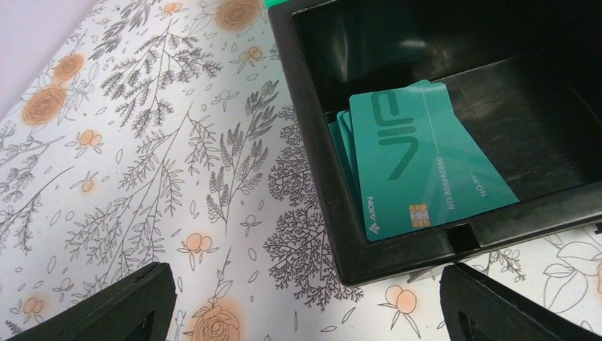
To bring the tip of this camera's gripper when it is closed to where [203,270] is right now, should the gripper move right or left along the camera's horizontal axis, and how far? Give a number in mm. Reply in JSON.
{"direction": "left", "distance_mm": 58}

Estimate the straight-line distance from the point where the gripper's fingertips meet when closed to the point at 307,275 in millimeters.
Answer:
71

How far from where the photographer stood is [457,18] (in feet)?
0.525

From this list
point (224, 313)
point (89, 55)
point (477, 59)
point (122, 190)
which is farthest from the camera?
point (89, 55)

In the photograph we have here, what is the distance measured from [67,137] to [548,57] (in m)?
0.338

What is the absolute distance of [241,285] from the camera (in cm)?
16.7

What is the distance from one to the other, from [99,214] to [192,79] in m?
0.117

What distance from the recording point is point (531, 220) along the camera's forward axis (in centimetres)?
9.4

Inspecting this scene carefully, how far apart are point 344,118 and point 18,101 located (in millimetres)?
289

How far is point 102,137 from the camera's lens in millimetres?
230

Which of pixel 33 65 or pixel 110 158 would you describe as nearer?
pixel 110 158

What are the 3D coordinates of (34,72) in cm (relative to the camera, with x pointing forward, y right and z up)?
(27.5, -24.2, 8.8)

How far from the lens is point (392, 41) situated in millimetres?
165

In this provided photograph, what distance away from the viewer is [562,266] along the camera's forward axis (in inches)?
5.65

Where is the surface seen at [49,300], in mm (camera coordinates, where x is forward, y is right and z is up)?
(185, -154, -79)

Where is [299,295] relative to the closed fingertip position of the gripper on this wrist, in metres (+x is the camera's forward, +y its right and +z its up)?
(0.065, -0.003, -0.031)

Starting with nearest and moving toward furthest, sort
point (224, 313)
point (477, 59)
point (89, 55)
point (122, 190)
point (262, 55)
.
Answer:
point (224, 313)
point (477, 59)
point (122, 190)
point (262, 55)
point (89, 55)

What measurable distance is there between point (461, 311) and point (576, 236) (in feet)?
0.364

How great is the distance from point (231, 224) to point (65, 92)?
0.659 ft

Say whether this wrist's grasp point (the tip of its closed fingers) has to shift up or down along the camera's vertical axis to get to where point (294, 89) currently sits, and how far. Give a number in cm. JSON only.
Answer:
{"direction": "up", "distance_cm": 6.8}

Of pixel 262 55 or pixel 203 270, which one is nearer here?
pixel 203 270

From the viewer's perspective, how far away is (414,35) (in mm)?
165

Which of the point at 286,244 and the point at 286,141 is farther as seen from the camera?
the point at 286,141

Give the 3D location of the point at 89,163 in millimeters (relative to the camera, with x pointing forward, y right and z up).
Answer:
(222, -156, 5)

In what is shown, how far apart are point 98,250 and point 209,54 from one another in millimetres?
162

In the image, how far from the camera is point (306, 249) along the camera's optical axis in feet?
0.553

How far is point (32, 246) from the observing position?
0.203m
